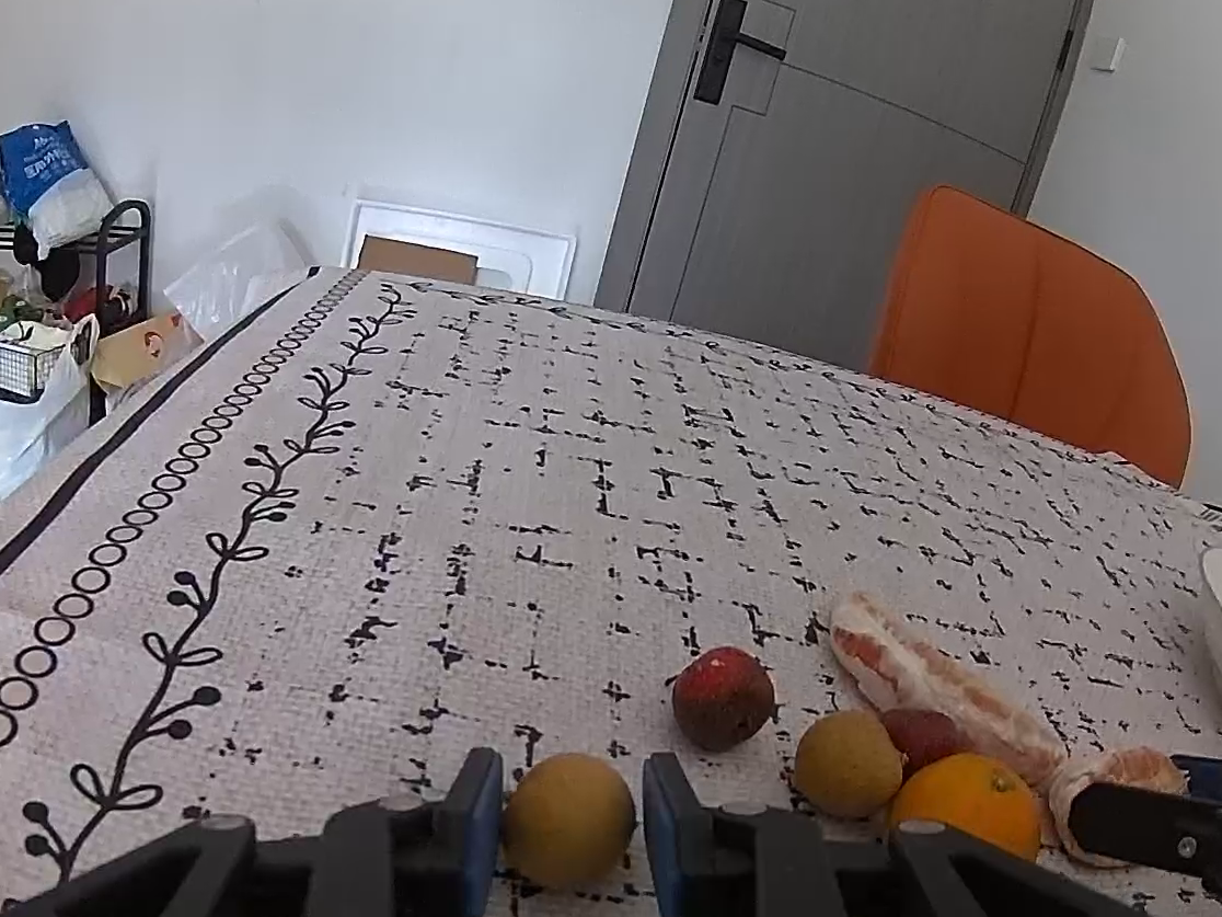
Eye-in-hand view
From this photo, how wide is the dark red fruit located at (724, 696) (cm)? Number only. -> 2.5
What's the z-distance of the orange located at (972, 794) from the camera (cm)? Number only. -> 16.1
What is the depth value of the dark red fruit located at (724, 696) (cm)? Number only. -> 19.0
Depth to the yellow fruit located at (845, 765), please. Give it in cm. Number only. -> 17.9
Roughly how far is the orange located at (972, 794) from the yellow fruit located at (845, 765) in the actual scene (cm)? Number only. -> 3.1
